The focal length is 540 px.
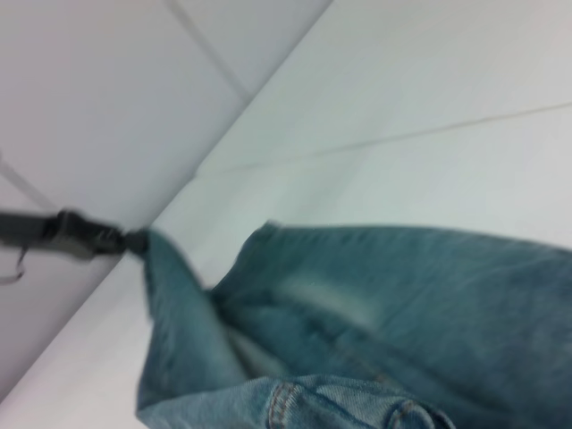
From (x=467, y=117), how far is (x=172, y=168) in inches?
23.22

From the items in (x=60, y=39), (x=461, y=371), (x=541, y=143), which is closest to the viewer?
(x=461, y=371)

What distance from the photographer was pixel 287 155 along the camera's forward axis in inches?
28.93

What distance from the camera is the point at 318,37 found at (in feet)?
3.444

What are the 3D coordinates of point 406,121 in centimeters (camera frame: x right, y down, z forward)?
(12.0, -9.9, 57.1)

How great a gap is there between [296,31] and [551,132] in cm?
78.9

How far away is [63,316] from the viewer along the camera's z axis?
85.2 cm

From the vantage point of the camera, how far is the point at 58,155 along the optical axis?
0.841 m

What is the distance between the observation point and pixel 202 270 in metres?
0.649

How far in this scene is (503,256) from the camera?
352 mm

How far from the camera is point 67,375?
694 millimetres

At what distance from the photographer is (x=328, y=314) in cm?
41.8

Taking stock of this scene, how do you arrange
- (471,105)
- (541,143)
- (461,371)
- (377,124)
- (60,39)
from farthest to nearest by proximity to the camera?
1. (60,39)
2. (377,124)
3. (471,105)
4. (541,143)
5. (461,371)

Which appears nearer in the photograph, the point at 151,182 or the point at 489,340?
the point at 489,340

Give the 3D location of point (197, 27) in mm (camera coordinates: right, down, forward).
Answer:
(-167, -336, 972)

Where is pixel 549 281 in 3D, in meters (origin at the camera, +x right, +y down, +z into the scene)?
(0.147, 0.038, 0.313)

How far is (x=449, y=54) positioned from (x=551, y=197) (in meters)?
0.308

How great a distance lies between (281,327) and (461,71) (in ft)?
1.089

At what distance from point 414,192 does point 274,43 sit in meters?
0.700

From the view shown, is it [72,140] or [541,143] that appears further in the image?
[72,140]

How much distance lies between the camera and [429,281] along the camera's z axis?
0.376 meters

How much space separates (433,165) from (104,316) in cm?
50.9
